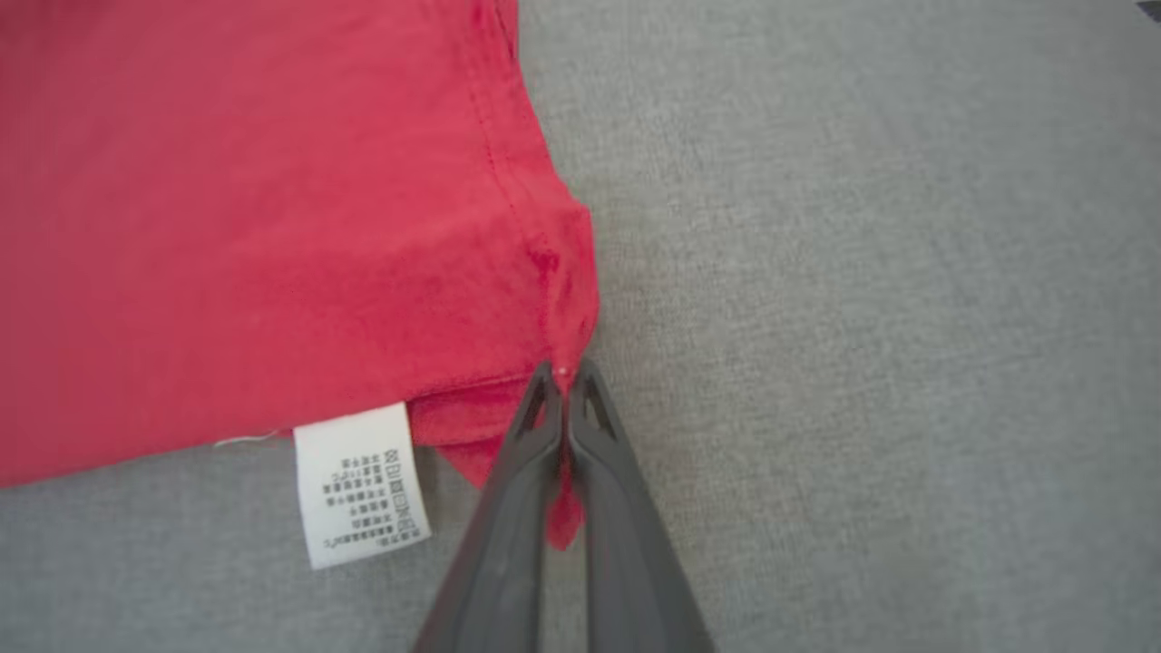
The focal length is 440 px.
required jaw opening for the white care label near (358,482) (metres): 0.027
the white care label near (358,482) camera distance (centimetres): 10.0
